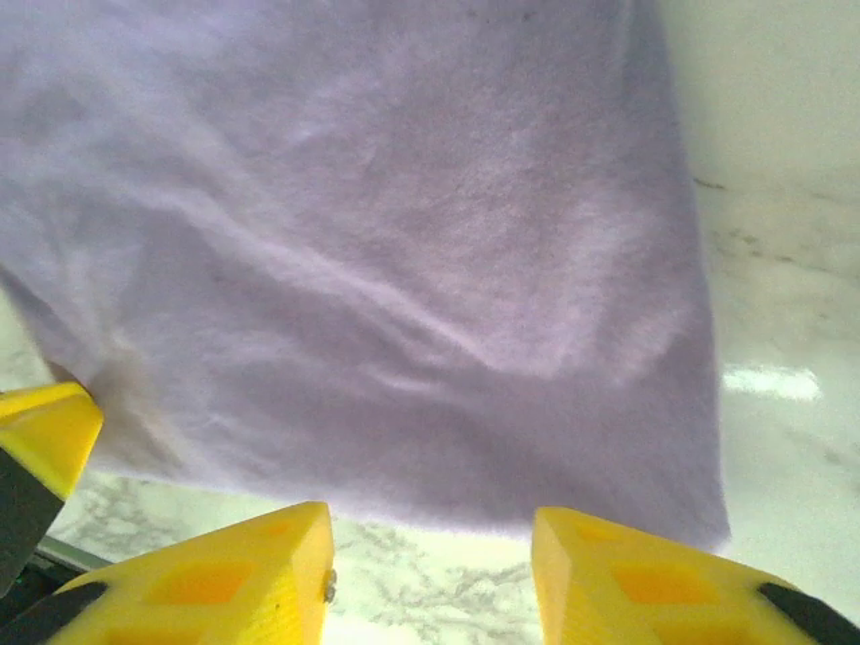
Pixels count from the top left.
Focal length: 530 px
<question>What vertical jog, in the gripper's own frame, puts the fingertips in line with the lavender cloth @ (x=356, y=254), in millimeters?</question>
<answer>Up: 29 millimeters.</answer>
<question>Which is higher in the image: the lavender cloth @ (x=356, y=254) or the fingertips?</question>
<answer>The lavender cloth @ (x=356, y=254).</answer>
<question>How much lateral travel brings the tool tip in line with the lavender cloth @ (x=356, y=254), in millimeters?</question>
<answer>Left: 22 millimeters.</answer>
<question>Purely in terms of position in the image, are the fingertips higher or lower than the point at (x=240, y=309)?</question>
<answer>Lower.</answer>
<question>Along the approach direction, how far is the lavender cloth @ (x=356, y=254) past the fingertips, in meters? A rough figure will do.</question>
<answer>~0.07 meters.</answer>
